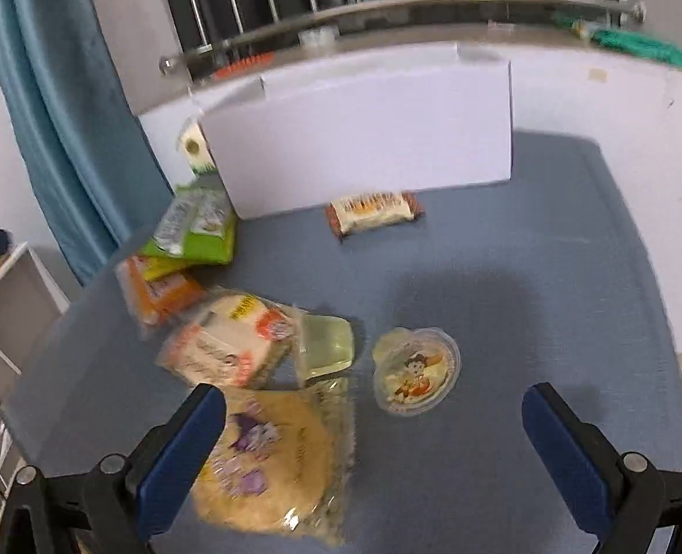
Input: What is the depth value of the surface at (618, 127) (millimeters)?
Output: approximately 386 millimeters
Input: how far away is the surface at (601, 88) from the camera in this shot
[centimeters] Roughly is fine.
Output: approximately 36 centimeters
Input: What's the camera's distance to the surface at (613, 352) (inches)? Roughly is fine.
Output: approximately 6 inches
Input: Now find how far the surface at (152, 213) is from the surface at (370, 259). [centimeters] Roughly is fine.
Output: approximately 67 centimeters
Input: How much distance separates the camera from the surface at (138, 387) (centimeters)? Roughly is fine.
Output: approximately 23 centimeters
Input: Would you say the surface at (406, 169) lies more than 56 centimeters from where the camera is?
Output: no
